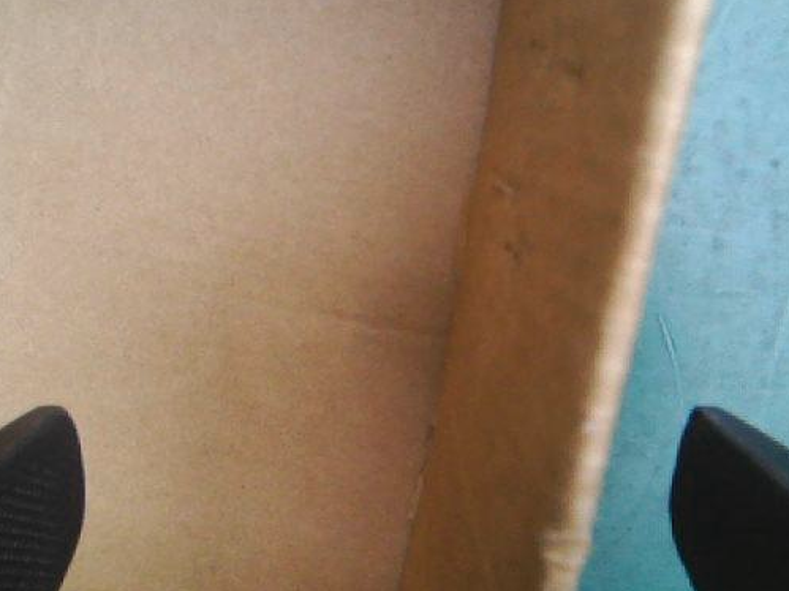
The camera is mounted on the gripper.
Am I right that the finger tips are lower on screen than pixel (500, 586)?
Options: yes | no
no
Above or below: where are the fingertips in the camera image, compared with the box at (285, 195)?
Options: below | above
below
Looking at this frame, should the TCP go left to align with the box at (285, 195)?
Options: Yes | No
Yes
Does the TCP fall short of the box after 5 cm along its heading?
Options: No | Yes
Yes
